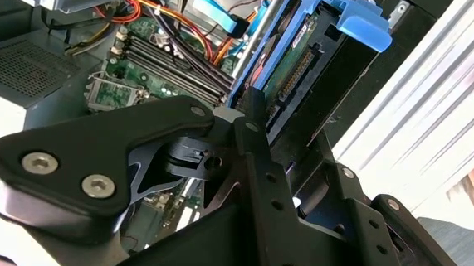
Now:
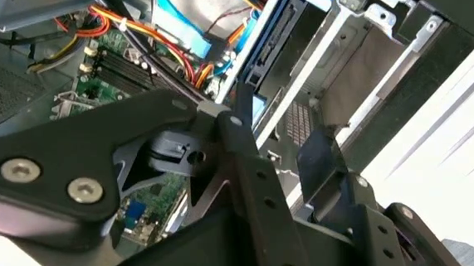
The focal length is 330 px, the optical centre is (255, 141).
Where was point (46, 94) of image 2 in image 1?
[81, 73]
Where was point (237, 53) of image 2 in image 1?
[249, 36]
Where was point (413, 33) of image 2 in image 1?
[388, 14]
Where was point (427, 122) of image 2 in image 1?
[411, 100]
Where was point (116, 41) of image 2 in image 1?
[143, 28]
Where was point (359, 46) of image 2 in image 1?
hidden
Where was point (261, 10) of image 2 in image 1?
out of view
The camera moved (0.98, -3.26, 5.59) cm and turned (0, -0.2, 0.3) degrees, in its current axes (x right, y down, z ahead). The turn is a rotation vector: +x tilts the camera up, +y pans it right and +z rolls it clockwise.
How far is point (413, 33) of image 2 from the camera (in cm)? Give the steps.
In image 1: (388, 14)
Lens distortion: small
With the camera's turn undone = (388, 14) rotated by (0, 0.2, -0.3) degrees = (389, 13)
Disparity in x = 389 − 413 = -24 px
Pixels from centre = 389 − 255 = 134 px
Depth = (focal length × move right − pixels from centre × move ahead) ÷ disparity = (330 × 0.98 − 134 × 5.59) ÷ (-24) = (323.4 − 749.06) ÷ (-24) = -425.66 ÷ (-24) = 17.7 cm
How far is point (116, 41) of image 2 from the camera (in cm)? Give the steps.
In image 1: (143, 28)
Lens distortion: small
With the camera's turn undone = (143, 28) rotated by (0, 0.2, -0.3) degrees = (144, 29)
Disparity in x = 144 − 116 = 28 px
Pixels from centre = 144 − 255 = -111 px
Depth = (focal length × move right − pixels from centre × move ahead) ÷ disparity = (330 × 0.98 − (-111) × 5.59) ÷ 28 = (323.4 − (-620.49)) ÷ 28 = 943.89 ÷ 28 = 33.7 cm
